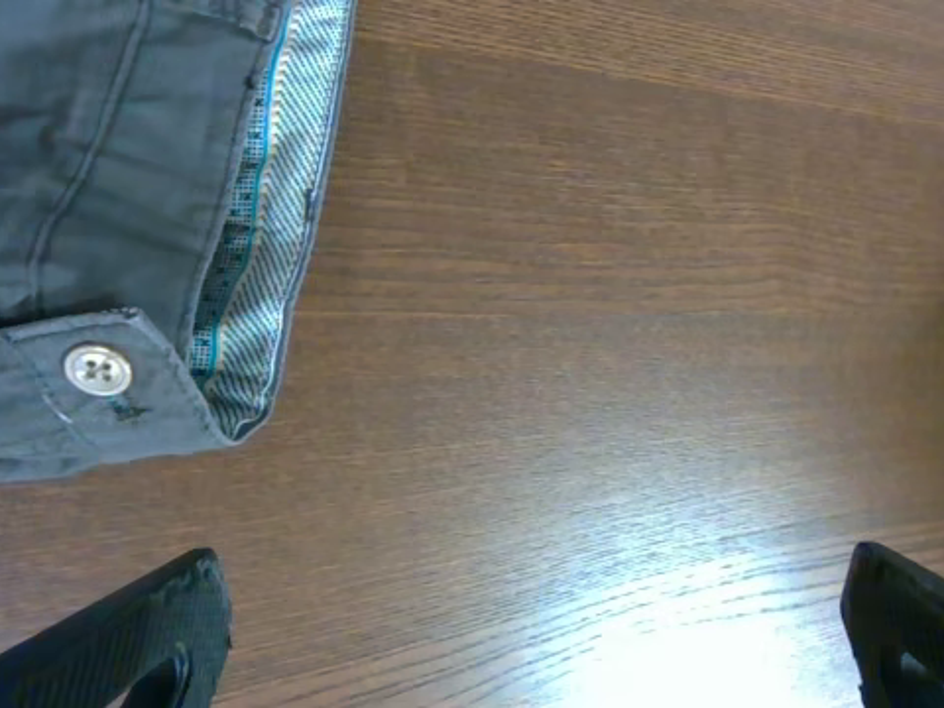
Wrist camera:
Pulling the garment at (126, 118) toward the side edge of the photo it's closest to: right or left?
Left
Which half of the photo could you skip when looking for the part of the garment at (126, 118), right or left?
Right
